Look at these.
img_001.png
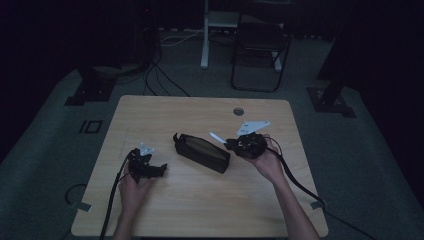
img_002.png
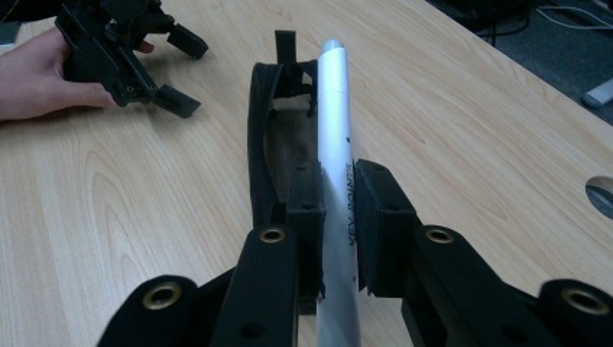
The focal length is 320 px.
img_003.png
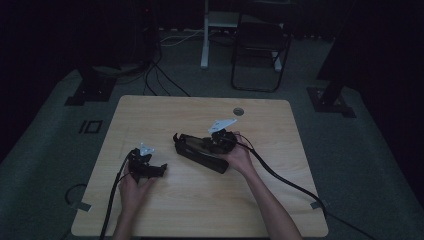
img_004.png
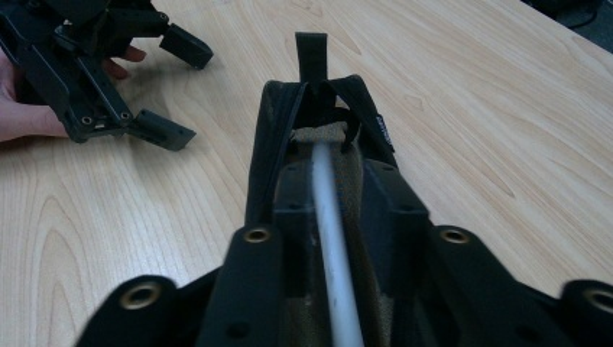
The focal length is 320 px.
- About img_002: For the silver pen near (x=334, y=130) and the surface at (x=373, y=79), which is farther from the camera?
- the surface at (x=373, y=79)
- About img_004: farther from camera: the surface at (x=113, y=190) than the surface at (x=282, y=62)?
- no
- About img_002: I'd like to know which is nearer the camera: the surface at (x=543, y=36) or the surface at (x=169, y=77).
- the surface at (x=169, y=77)
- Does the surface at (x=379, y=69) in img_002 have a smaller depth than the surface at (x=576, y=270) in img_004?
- no
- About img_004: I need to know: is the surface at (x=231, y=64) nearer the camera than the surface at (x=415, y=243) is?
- no
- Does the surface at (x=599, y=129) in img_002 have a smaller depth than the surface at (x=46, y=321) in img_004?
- no
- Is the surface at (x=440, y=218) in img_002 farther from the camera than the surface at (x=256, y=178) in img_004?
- yes
